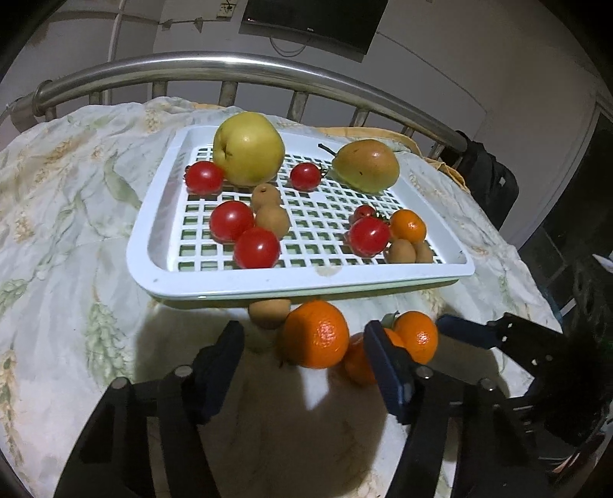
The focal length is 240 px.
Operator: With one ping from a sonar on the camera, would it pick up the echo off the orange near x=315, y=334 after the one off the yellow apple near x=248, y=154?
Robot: No
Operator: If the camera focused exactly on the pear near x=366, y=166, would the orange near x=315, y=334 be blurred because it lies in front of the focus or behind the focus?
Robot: In front of the focus
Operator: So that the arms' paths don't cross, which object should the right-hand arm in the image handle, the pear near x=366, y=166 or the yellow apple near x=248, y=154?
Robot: The pear
